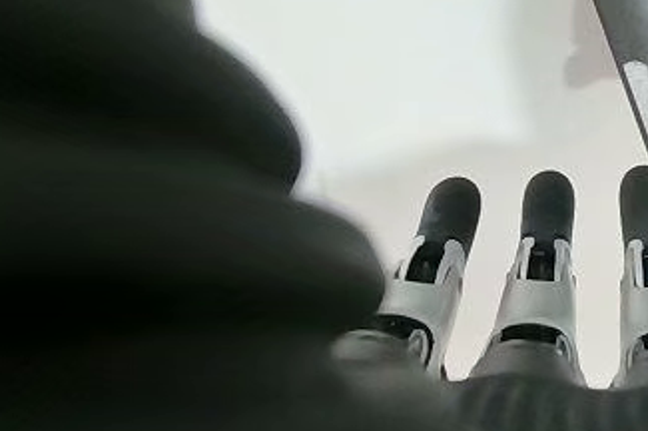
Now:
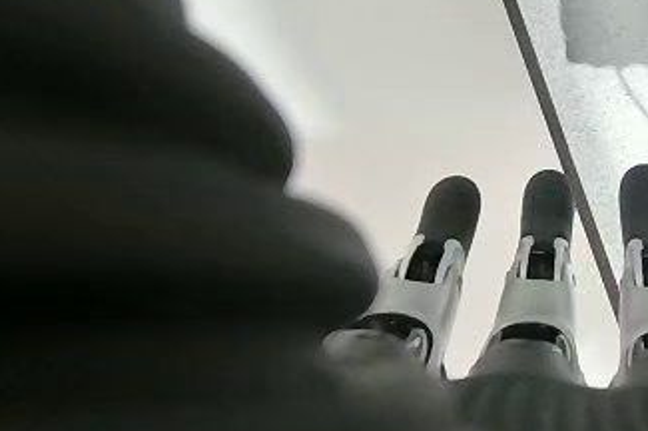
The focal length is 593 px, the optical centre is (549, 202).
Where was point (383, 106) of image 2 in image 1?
[490, 119]
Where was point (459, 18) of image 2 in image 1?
[552, 21]
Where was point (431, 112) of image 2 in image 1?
[532, 123]
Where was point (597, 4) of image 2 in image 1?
out of view
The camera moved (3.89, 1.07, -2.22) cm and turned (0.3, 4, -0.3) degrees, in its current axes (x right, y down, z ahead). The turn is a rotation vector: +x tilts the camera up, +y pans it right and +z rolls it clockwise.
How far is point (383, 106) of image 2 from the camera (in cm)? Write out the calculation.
In image 1: (490, 119)
Lens distortion: small
With the camera's turn undone = (490, 119) rotated by (-0.3, -4, 0.3) degrees = (448, 121)
Disparity in x = 448 - 383 = 65 px
Pixels from centre = 448 - 549 = -101 px
Depth = (focal length · move right - pixels from centre · move ahead) / disparity = (593 · 3.89 - (-101) · (-2.22)) / 65 = (2306.77 - 224.22) / 65 = 2082.55 / 65 = 32.0 cm
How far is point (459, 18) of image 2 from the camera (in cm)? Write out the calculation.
In image 1: (552, 21)
Lens distortion: small
With the camera's turn undone = (552, 21) rotated by (-0.3, -4, 0.3) degrees = (512, 24)
Disparity in x = 512 - 459 = 53 px
Pixels from centre = 512 - 549 = -37 px
Depth = (focal length · move right - pixels from centre · move ahead) / disparity = (593 · 3.89 - (-37) · (-2.22)) / 53 = (2306.77 - 82.14) / 53 = 2224.63 / 53 = 42.0 cm
